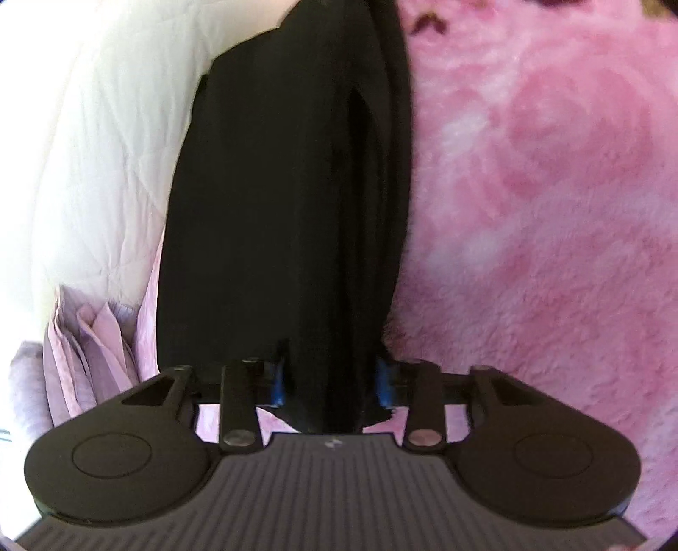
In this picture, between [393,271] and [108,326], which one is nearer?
[393,271]

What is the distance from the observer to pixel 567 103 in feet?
0.290

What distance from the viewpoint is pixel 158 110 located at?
330 mm

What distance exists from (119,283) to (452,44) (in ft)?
1.982

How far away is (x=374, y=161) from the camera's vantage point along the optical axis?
13.6cm

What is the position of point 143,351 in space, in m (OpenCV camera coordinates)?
(-0.353, 0.133, 0.495)

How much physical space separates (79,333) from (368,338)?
637mm

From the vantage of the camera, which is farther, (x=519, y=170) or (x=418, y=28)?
(x=418, y=28)

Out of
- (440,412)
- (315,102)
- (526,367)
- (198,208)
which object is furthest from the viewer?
(198,208)

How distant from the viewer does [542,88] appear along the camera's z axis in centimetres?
9.6

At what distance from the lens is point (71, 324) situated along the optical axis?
18.18 inches

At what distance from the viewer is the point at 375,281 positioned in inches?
5.31

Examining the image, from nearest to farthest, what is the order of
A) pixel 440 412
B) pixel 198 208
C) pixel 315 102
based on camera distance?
1. pixel 440 412
2. pixel 315 102
3. pixel 198 208

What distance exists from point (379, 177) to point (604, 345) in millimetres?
115

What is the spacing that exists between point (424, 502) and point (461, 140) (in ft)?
0.454

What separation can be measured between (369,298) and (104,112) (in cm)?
44.6

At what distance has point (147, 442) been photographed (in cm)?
5.4

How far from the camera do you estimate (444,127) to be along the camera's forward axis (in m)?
0.134

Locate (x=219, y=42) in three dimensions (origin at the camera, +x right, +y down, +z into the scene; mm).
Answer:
(-147, -298, 297)

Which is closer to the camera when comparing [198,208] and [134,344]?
[198,208]

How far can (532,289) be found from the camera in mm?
101

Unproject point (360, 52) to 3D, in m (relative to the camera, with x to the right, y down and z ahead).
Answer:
(0.012, -0.116, 0.132)

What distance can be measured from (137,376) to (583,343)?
649mm
